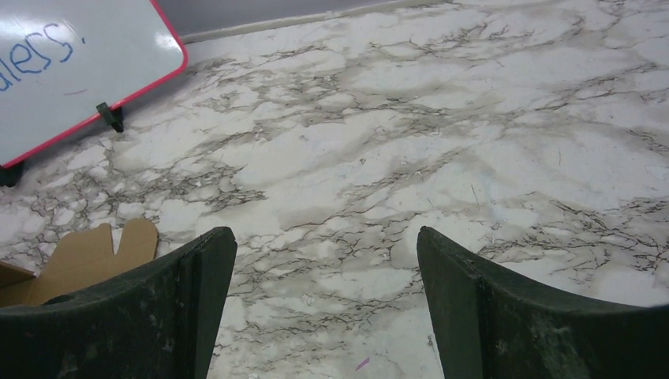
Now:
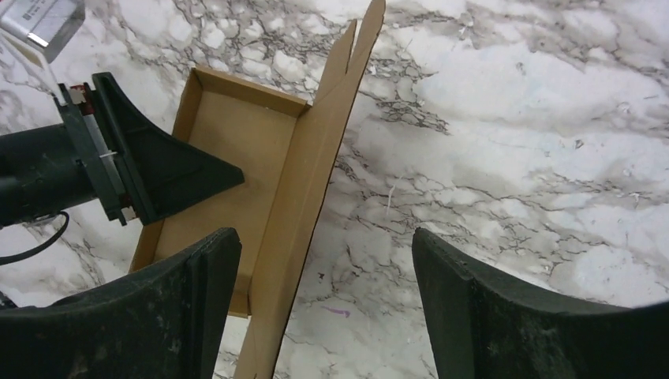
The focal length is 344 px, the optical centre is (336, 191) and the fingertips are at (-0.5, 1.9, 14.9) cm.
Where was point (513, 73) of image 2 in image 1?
[300, 142]
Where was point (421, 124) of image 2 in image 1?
[244, 201]
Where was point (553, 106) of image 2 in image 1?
[334, 148]
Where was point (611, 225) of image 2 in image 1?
[413, 199]
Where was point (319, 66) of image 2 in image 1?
[155, 199]
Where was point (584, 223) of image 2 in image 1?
[394, 207]
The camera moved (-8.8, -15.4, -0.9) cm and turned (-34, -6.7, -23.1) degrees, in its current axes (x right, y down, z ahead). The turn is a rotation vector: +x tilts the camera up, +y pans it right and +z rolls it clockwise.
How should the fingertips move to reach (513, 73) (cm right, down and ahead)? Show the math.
Same point in image 1: (300, 142)
Lens distortion: small
Corrected for the turn = (300, 142) rotated by (34, 6.7, 23.1) degrees = (416, -119)
Shift in y = -119 - 73 = -192 px
Pixels from centre = -119 - 191 = -310 px
Depth = (focal length * move down - pixels from centre * move ahead) / shift = (344 * (-15.4) - (-310) * (-0.9)) / (-192) = (-5297.6 - 279) / (-192) = -5576.6 / (-192) = 29.0 cm
Right of the camera ≈ 15.1 cm
Down from the camera ≈ -10.1 cm
From the fingertips = (right, down, depth) - fingertips = (15.1, -10.1, 29.0) - (-0.5, 1.9, 14.9) = (15.6, -12.0, 14.1) cm
Would closing now pinch that exact spot? no
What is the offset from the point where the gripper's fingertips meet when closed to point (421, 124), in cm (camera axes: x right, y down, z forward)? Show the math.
Same point in image 1: (244, 201)
Lens distortion: small
Corrected for the turn = (244, 201) rotated by (34, 6.7, 23.1) degrees = (322, -57)
Shift in y = -57 - 124 = -181 px
Pixels from centre = -57 - 191 = -248 px
Depth = (focal length * move down - pixels from centre * move ahead) / shift = (344 * (-15.4) - (-248) * (-0.9)) / (-181) = (-5297.6 - 223.2) / (-181) = -5520.8 / (-181) = 30.5 cm
Right of the camera = (x - centre x) * depth / focal length = (421 - 336) * 30.5 / 344 = 7.5 cm
Down from the camera = (y - centre y) * depth / focal length = (124 - 191) * 30.5 / 344 = -5.9 cm
From the fingertips = (right, down, depth) - fingertips = (7.5, -5.9, 30.5) - (-0.5, 1.9, 14.9) = (8.0, -7.8, 15.6) cm
Would closing now pinch that exact spot? no
